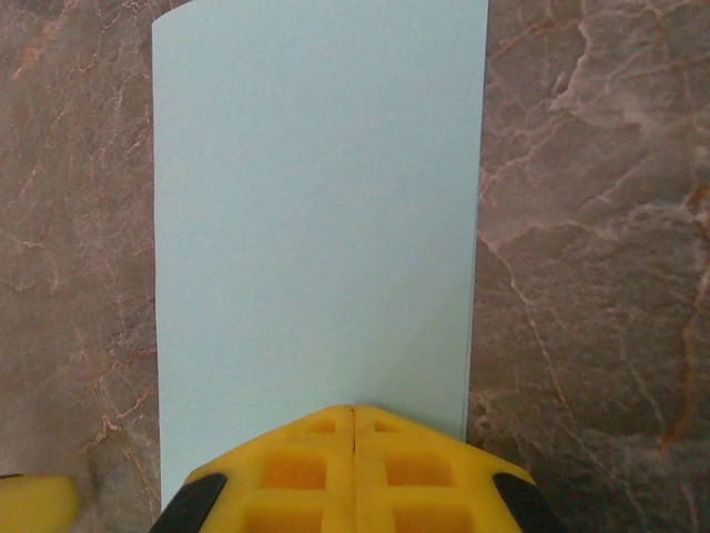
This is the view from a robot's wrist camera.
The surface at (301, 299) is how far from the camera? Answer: 8.1 centimetres.
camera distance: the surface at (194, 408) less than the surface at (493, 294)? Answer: No.
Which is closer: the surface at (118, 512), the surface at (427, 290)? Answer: The surface at (427, 290).
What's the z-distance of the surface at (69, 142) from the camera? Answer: 13.0 centimetres.
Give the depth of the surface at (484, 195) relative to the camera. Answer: 6.0 centimetres.
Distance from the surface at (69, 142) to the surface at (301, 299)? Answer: 10.1 centimetres.
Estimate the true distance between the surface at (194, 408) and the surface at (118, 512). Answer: 6.2 centimetres.
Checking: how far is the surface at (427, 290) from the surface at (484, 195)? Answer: 1.6 centimetres.
